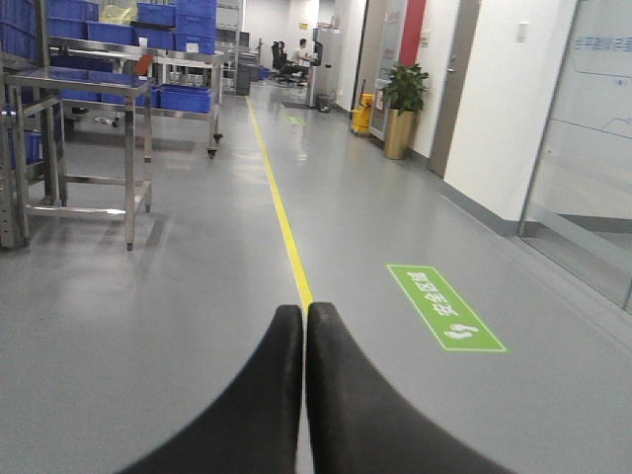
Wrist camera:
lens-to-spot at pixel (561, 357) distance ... 1.91 meters
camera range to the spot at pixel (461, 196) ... 3.77 meters
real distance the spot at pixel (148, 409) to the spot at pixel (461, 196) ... 2.99 meters
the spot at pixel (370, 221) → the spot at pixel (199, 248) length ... 1.21 meters
